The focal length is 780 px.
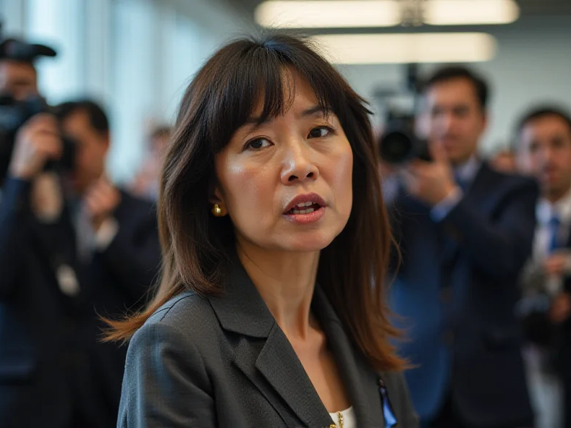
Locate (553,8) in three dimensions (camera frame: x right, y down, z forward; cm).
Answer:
(341, -262, 985)

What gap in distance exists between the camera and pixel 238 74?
51.4 inches

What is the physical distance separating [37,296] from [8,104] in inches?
24.8

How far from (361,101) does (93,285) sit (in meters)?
1.44

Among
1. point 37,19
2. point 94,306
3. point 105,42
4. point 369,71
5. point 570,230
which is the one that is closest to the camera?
point 94,306

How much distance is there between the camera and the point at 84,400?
2.48m

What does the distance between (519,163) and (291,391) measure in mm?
2945

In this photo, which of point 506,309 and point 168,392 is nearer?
point 168,392

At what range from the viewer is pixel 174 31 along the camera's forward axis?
775 centimetres

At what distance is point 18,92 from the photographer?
2566mm

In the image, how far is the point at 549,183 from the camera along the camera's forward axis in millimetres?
3672

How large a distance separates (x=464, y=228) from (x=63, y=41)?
3690mm

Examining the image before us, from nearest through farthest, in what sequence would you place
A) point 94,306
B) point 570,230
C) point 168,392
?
1. point 168,392
2. point 94,306
3. point 570,230

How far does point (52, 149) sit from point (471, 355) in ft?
5.08

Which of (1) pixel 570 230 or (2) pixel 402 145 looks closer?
(2) pixel 402 145

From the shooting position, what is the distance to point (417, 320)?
8.66 ft

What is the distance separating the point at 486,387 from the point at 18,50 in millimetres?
1800

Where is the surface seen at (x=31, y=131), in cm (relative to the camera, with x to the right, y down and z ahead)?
(-81, -26, 248)

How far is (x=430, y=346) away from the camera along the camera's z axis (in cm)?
262

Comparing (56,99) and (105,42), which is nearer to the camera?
(56,99)

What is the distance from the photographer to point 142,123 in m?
5.26

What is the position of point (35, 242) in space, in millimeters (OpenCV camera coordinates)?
(-791, 91, 2457)

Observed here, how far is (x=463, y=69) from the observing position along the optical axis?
3034mm
